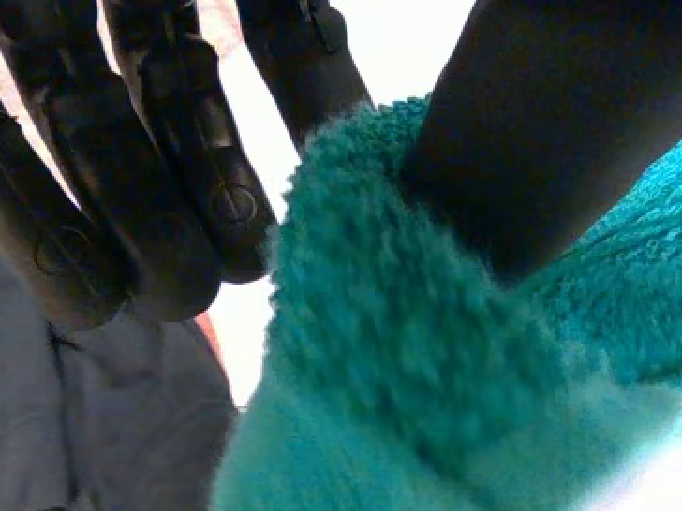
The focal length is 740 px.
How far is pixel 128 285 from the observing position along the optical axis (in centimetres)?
12.1

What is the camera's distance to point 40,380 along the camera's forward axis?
226mm

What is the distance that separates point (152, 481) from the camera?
191 mm

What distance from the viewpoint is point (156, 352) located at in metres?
0.226

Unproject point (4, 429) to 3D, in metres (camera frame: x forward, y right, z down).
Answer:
(0.218, -0.106, 0.055)

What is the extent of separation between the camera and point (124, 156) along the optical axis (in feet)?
0.388

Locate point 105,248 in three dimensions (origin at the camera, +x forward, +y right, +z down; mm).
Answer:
(118, -38, -1)

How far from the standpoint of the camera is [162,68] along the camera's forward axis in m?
0.130

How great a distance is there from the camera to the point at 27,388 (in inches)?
8.86

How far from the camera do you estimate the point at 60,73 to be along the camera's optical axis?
11.7 cm

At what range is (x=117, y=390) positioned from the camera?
0.218 meters

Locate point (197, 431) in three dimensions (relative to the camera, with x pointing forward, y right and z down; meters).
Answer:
(0.201, -0.040, 0.050)
